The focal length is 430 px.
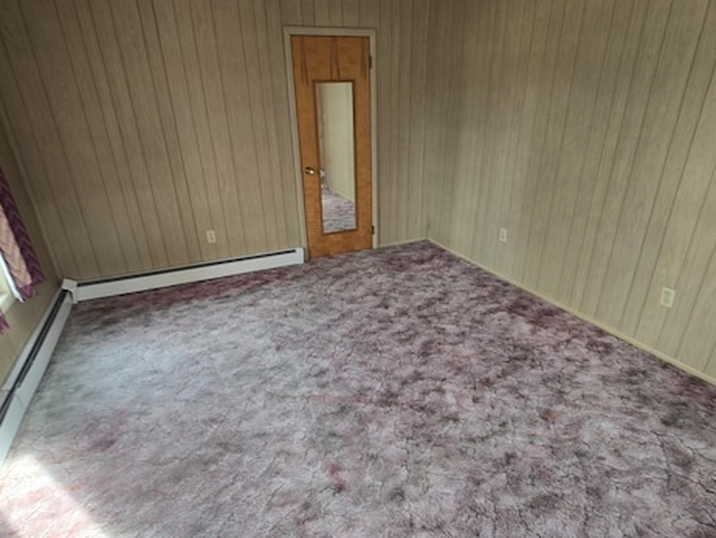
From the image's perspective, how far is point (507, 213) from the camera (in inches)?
146

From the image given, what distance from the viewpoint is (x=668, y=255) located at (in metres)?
2.54

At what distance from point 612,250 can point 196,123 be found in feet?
10.9

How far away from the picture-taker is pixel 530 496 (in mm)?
1752

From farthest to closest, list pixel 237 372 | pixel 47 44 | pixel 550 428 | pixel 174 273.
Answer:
pixel 174 273, pixel 47 44, pixel 237 372, pixel 550 428

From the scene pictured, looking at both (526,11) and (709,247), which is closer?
(709,247)

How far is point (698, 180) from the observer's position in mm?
2350

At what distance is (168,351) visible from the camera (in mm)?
2886

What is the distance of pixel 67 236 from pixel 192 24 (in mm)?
1939

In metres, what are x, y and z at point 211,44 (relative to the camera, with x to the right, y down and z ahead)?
(-1.16, -1.77, 3.51)

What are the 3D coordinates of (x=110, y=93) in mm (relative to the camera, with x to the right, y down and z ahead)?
(-1872, -1320, 3357)

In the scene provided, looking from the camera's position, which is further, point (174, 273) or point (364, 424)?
point (174, 273)

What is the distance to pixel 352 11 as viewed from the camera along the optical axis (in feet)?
12.6

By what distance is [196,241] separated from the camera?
3.92m

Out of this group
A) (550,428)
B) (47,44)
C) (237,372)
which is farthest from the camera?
(47,44)

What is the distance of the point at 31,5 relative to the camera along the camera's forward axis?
3.02m

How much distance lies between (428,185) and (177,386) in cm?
320

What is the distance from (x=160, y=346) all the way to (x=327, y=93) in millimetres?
2656

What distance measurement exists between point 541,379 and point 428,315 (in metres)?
0.98

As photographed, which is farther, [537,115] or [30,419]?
[537,115]

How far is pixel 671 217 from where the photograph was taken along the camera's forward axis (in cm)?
249

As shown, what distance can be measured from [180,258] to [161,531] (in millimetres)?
2640

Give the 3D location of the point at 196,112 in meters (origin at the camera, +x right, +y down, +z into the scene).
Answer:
(-1.33, -1.28, 3.62)
